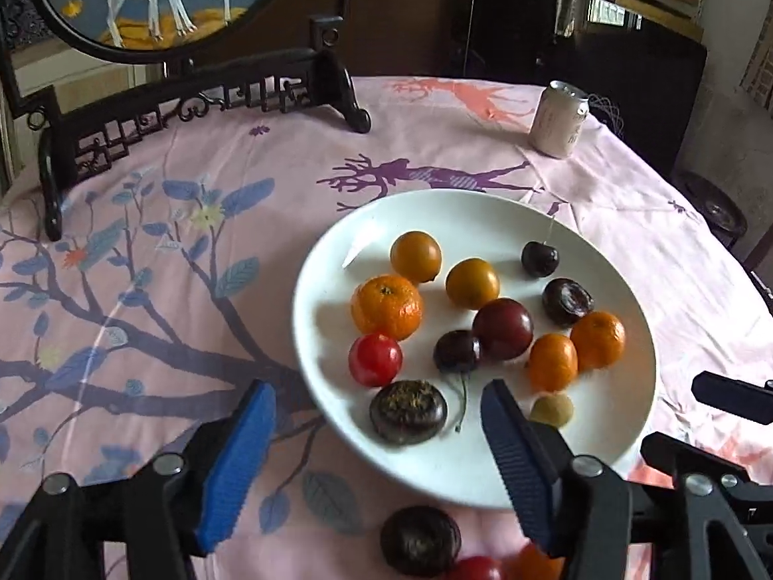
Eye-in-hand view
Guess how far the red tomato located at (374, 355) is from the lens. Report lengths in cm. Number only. 22.5
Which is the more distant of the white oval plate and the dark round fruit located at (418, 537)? white oval plate
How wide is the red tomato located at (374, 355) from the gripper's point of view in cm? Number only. 3.0
